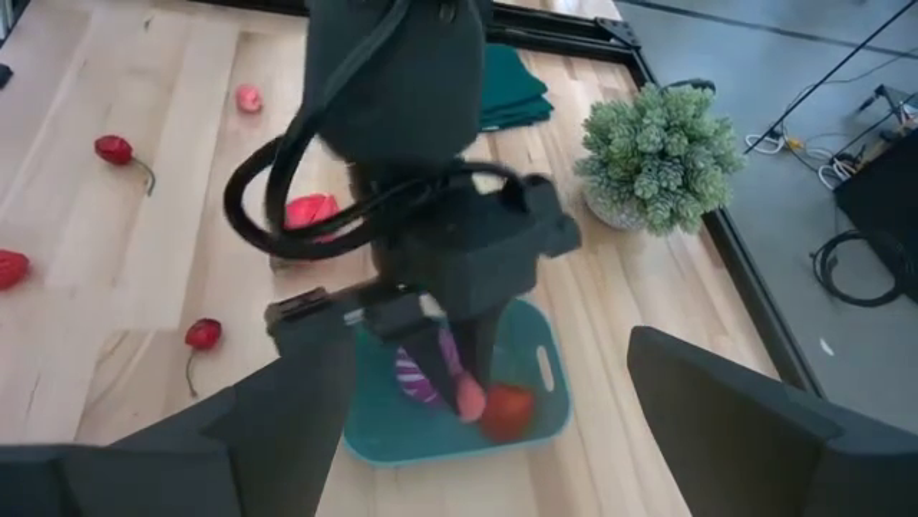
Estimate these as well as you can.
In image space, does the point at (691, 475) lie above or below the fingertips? below
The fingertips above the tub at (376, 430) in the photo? yes
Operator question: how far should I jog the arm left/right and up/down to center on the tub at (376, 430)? left: 0.066 metres and down: 0.169 metres
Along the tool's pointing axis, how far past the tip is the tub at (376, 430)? 0.166 metres
